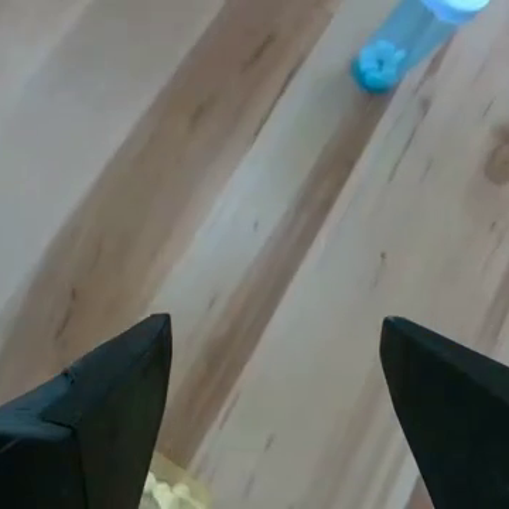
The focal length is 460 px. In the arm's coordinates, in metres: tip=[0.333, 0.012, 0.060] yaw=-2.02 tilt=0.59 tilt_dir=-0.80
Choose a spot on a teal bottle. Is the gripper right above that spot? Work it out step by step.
Teal bottle: at (403, 33)
Spot straight below the gripper: (229, 343)
Gap right in the image ≈ 0.060 m
Gap up in the image ≈ 0.117 m
Image right, in the arm's axes = (cos(yaw), sin(yaw)) = (cos(-2.02), sin(-2.02)) = (-0.434, -0.901)
Image up, in the arm's axes = (-sin(yaw), cos(yaw)) = (0.901, -0.434)
Move = gap right × image right + gap up × image up = 0.060 × (-0.434, -0.901) + 0.117 × (0.901, -0.434) = (0.079, -0.105) m
Goal = tip + move = (0.333, 0.012) + (0.079, -0.105) = (0.412, -0.093) m
Distance to move = √(0.079² + (-0.105)²) = 0.131 m
Lined up (within 0.02 m)? 0.131 ≥ 0.02, so no
